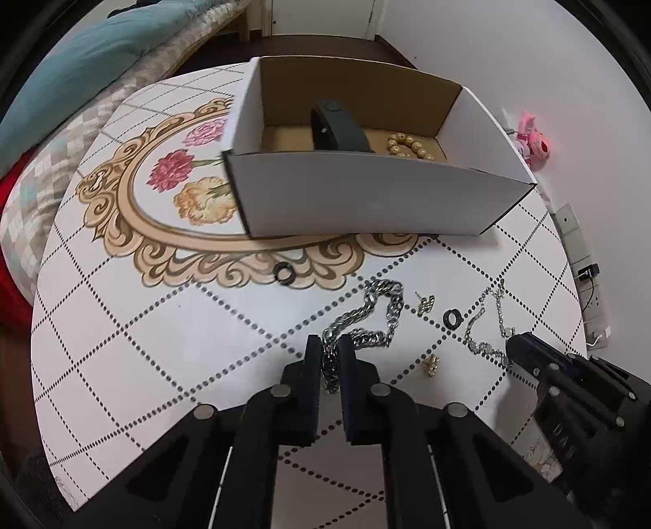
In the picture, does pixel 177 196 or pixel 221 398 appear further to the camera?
pixel 177 196

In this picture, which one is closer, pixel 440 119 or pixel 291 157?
pixel 291 157

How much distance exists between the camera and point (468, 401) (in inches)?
5.13

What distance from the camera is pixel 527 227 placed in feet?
0.627

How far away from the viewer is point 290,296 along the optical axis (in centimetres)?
14.2

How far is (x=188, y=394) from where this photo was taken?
0.115m

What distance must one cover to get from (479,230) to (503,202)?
1.51 inches

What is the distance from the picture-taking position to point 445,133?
0.194 meters

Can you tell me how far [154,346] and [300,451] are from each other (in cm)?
10.5

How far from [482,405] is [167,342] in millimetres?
207

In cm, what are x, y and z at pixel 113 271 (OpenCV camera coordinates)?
(-15.4, -0.4, 13.1)

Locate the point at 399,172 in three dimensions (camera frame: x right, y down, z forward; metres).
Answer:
(0.033, -0.048, 0.105)

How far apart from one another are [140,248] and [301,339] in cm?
13.0

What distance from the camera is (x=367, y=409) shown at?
74 mm

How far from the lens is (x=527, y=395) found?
0.134 meters

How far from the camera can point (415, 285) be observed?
0.154 meters

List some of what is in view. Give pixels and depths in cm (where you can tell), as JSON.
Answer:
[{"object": "open white cardboard box", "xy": [366, 195], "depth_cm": 12.2}, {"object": "white table", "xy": [122, 325], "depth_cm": 12.1}, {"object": "gold stud earring", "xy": [426, 304], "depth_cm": 15.0}, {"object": "dark watch-like band", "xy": [337, 130]}, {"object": "small black ring", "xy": [281, 272]}, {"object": "heavy silver curb-link chain", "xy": [366, 317]}]

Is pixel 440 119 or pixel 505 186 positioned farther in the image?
pixel 440 119
